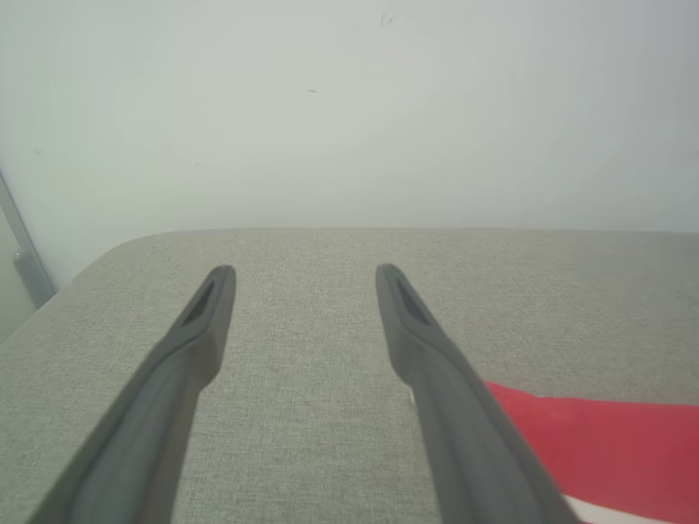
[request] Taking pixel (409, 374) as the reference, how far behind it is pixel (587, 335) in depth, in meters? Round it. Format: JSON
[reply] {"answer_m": 0.22}
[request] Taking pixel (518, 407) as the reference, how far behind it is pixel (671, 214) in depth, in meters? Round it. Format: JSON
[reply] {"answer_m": 0.43}
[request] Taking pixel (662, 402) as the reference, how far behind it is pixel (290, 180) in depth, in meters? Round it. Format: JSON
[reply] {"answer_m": 0.37}
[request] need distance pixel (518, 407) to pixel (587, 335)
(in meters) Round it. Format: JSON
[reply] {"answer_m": 0.11}
